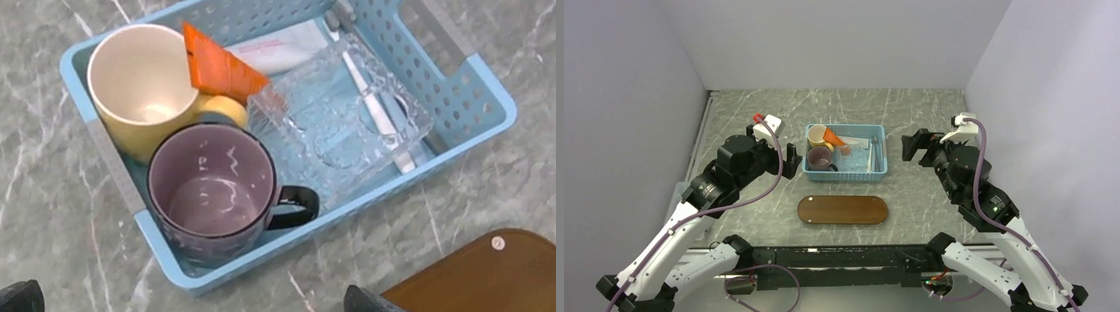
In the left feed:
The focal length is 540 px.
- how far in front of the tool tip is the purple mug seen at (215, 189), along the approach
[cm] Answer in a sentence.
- Looking down the gripper's axis, the fingertips are behind the purple mug seen at (215, 189) by 21.4cm.
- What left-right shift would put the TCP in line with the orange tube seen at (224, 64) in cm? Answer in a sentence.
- The side-to-side move that centers the gripper on the orange tube seen at (224, 64) is 1.2cm to the right.
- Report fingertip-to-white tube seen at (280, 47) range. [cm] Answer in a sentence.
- The Euclidean distance from the gripper fingertips to the white tube seen at (280, 47) is 39.1cm.
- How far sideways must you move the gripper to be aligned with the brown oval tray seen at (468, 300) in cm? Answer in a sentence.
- Relative to the jaws, the side-to-side position of the brown oval tray seen at (468, 300) is 20.4cm to the right.
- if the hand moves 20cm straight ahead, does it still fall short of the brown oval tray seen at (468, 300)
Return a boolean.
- false
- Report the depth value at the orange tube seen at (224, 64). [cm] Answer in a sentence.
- The camera is separated from the orange tube seen at (224, 64) by 38.0cm.
